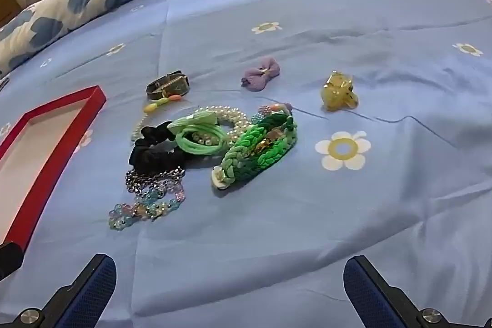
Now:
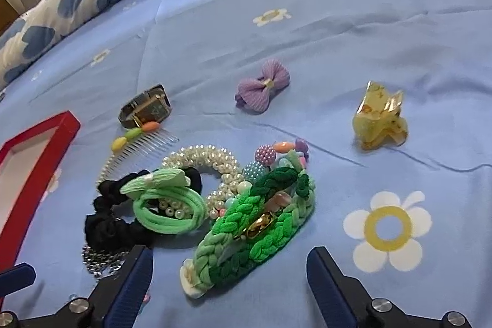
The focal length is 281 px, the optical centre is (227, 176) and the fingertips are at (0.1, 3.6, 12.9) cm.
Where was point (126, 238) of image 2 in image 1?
[165, 161]
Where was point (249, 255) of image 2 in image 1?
[257, 162]
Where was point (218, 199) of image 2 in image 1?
[234, 135]
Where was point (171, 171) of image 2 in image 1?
[207, 112]
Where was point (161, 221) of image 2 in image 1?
[195, 146]
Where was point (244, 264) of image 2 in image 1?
[253, 168]
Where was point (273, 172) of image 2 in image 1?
[272, 115]
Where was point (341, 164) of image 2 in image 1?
[313, 118]
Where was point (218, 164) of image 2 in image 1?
[233, 117]
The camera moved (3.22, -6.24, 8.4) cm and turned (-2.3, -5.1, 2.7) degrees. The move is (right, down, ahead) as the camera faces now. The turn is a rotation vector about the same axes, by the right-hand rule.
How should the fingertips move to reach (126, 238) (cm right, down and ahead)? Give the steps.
In image 1: (165, 161)
Lens distortion: small
With the camera's turn undone = (165, 161) rotated by (2.3, 5.1, -2.7) degrees = (190, 152)
Disparity in y = 152 - 238 = -86 px
Pixels from centre = 152 - 176 = -24 px
Depth = (focal length × move down - pixels from centre × move ahead) / disparity = (281 × (-6.24) - (-24) × 8.4) / (-86) = (-1753.44 - (-201.6)) / (-86) = -1551.84 / (-86) = 18.0 cm
Right of the camera ≈ -7.0 cm
Down from the camera ≈ 4.2 cm
From the fingertips = (right, down, depth) - fingertips = (-7.0, 4.2, 18.0) - (0.1, 3.6, 12.9) = (-7.1, 0.6, 5.1) cm
Between the fingers? no
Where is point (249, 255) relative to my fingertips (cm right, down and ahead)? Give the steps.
In image 1: (257, 162)
Lens distortion: small
With the camera's turn undone = (257, 162) rotated by (2.3, 5.1, -2.7) degrees = (282, 148)
Disparity in y = 148 - 255 = -107 px
Pixels from centre = 148 - 176 = -28 px
Depth = (focal length × move down - pixels from centre × move ahead) / disparity = (281 × (-6.24) - (-28) × 8.4) / (-107) = (-1753.44 - (-235.2)) / (-107) = -1518.24 / (-107) = 14.2 cm
Right of the camera = (x - centre x) × depth / focal length = (249 - 227) × 14.2 / 281 = 1.1 cm
Down from the camera = (y - centre y) × depth / focal length = (255 - 176) × 14.2 / 281 = 4.0 cm
From the fingertips = (right, down, depth) - fingertips = (1.1, 4.0, 14.2) - (0.1, 3.6, 12.9) = (1.0, 0.4, 1.3) cm
Between the fingers? maybe
